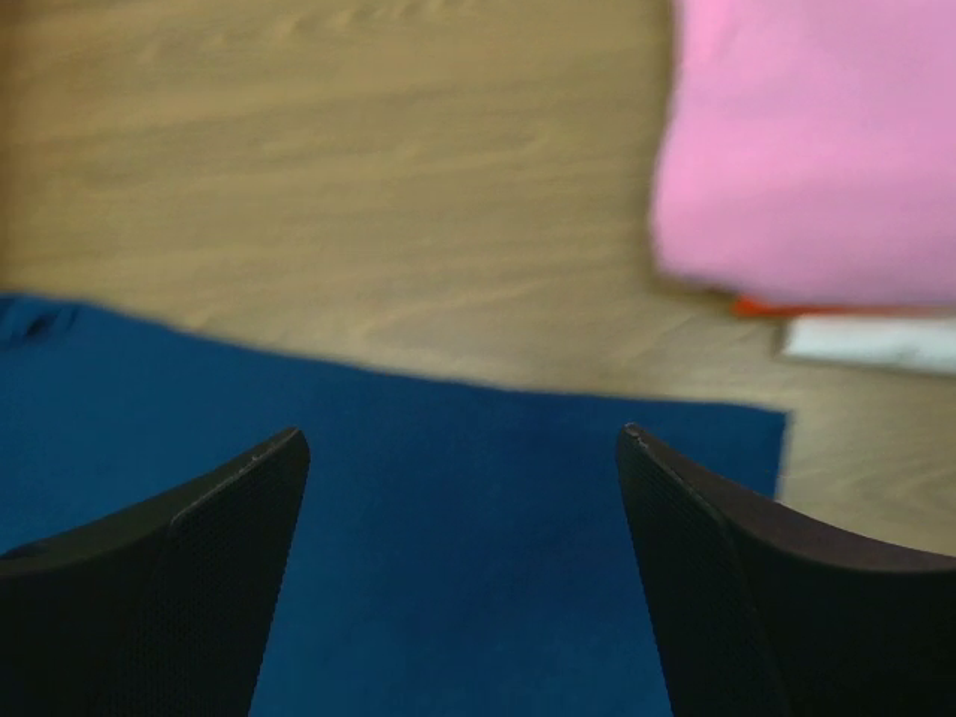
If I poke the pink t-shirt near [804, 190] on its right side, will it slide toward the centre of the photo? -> yes
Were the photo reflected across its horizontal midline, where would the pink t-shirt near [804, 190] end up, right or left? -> right
